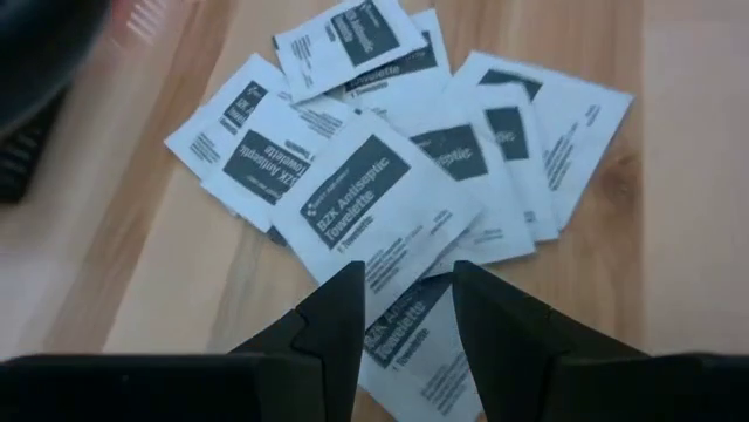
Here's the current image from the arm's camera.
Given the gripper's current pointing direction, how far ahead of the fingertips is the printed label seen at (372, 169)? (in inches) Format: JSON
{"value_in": 1.4}
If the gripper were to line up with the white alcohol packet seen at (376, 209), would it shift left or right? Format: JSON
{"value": "left"}
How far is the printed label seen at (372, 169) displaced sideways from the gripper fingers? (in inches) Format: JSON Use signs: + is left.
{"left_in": 0.5}
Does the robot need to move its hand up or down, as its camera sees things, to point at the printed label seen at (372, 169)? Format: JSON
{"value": "up"}
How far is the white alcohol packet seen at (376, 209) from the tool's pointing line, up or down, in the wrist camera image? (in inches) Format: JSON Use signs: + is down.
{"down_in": -0.5}
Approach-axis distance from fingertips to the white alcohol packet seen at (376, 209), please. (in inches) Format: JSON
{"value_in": 1.0}
